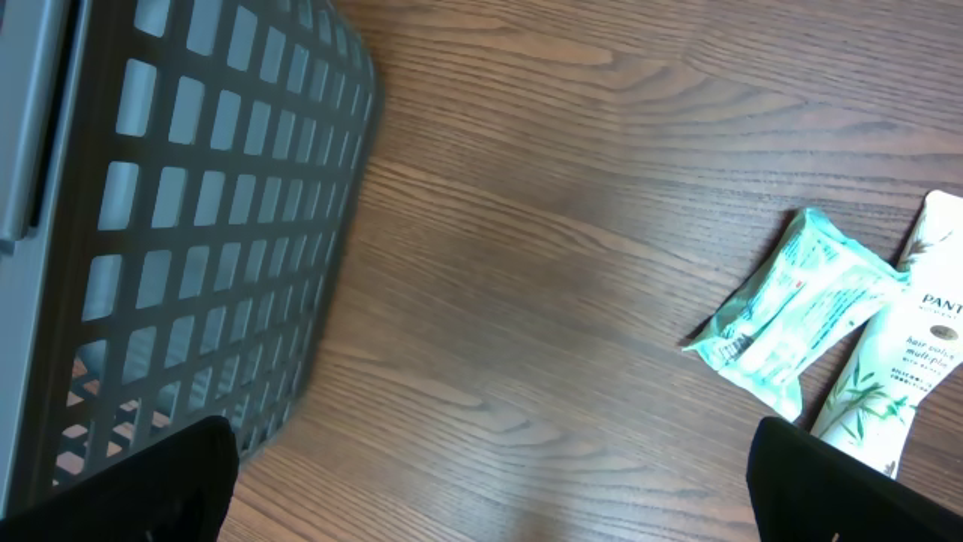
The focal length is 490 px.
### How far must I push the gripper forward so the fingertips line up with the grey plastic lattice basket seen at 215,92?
The grey plastic lattice basket seen at 215,92 is 5.8 in ahead.

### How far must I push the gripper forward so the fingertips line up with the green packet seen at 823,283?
The green packet seen at 823,283 is 8.1 in ahead.

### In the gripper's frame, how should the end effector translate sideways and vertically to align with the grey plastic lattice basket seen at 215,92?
The sideways and vertical offset from the gripper's axis to the grey plastic lattice basket seen at 215,92 is 4.4 in to the left and 2.0 in up.

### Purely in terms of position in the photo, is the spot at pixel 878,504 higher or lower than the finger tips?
The spot at pixel 878,504 is lower in the photo.

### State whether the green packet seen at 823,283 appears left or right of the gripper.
Should be right.

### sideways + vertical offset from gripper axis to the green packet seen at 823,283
The sideways and vertical offset from the gripper's axis to the green packet seen at 823,283 is 8.6 in to the right and 2.8 in down.

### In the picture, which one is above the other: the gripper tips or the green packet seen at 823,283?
The green packet seen at 823,283 appears above the gripper tips in the picture.

